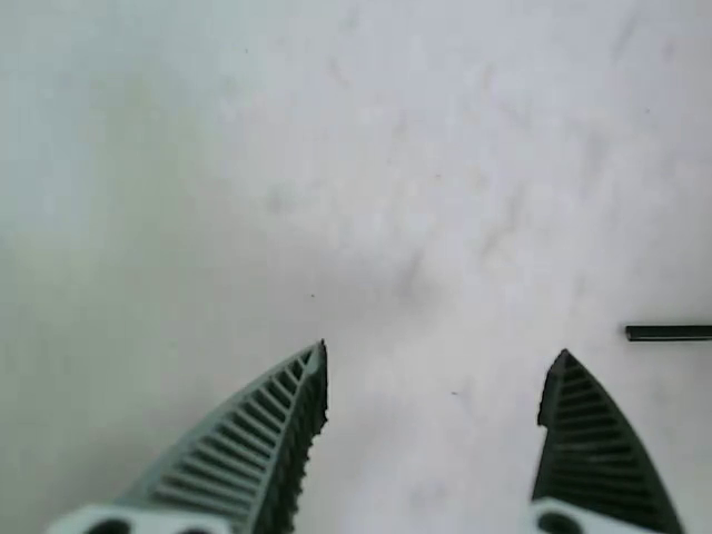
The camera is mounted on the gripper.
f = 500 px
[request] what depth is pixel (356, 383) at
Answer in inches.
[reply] 6.0 inches, roughly.
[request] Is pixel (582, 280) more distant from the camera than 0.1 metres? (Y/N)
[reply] Y
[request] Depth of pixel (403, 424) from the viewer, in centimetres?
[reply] The depth is 15.1 centimetres.
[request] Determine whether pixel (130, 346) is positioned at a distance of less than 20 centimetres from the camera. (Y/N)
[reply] Y
